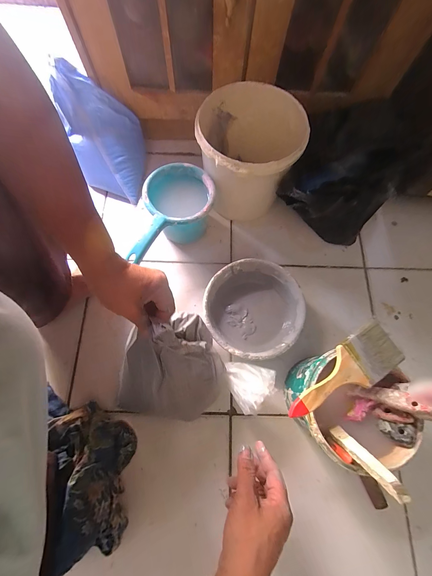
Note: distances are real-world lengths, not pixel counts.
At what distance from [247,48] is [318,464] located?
0.81 m

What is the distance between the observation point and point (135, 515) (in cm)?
43.8

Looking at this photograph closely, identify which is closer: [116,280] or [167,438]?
[116,280]

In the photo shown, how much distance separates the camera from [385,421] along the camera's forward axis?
358 mm

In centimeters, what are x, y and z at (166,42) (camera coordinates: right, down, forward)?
(-9.9, -49.1, 49.2)

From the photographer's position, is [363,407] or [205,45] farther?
[205,45]

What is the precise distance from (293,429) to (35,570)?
41.3 centimetres

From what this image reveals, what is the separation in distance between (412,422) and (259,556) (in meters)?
0.26

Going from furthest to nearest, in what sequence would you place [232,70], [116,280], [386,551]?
[232,70], [386,551], [116,280]

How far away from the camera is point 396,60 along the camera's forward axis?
0.50m

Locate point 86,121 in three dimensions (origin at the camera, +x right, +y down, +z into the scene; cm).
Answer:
(-29.4, -37.8, 56.0)

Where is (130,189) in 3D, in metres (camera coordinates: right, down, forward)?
(-0.209, -0.243, 0.605)

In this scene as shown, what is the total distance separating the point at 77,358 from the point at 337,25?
0.80m

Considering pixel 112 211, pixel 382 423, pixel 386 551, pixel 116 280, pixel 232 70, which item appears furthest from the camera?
pixel 112 211

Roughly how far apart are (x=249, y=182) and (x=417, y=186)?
372mm

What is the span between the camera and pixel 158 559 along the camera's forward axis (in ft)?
1.36

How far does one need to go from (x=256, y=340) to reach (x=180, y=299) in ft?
0.62

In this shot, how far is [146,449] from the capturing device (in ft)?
1.54

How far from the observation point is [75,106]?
53.7cm

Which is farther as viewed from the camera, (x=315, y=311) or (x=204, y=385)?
(x=315, y=311)

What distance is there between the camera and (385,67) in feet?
1.69

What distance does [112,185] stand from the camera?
0.60m

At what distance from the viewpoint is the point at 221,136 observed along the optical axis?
53.0 centimetres
